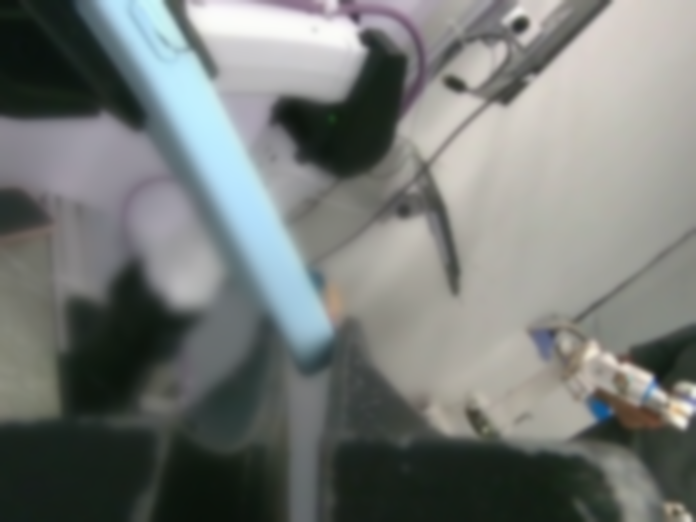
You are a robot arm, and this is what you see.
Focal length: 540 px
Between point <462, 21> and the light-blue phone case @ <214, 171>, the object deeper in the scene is point <462, 21>.
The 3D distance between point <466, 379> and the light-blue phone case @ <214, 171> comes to 247 centimetres.
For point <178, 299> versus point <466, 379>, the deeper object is point <466, 379>.
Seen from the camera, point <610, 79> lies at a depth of 133 centimetres.
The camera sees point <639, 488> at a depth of 3 centimetres.
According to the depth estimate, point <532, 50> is 74 centimetres from the camera.
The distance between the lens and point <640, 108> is 149 centimetres.
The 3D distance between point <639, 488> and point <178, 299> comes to 50 centimetres.
